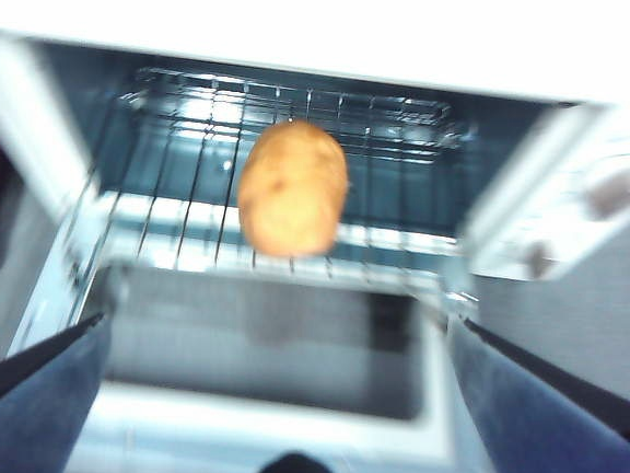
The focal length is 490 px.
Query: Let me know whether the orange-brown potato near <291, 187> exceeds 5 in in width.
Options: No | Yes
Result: No
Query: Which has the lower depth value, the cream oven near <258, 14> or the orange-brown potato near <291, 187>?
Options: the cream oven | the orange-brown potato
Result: the cream oven
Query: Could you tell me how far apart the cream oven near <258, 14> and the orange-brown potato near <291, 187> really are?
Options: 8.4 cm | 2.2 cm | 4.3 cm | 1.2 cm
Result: 8.4 cm
